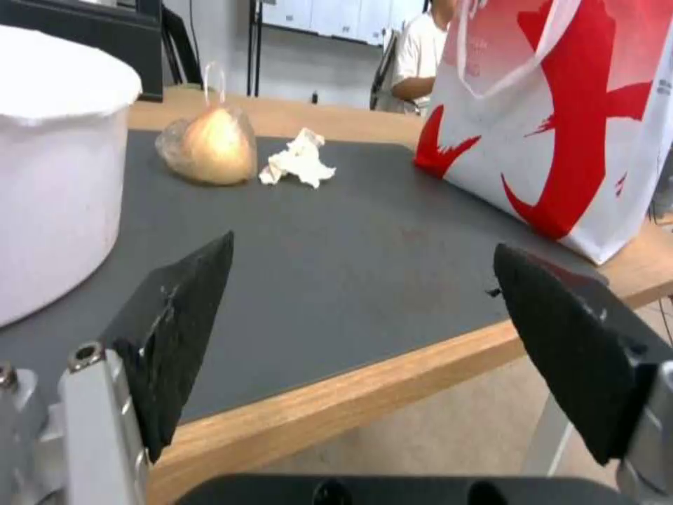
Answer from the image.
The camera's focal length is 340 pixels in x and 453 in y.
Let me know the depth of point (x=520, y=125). 0.400 metres.
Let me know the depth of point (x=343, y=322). 0.243 metres.
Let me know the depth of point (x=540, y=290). 0.100 metres.
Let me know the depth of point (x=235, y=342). 0.209 metres.
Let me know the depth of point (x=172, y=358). 0.084 metres.
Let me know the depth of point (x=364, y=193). 0.429 metres.
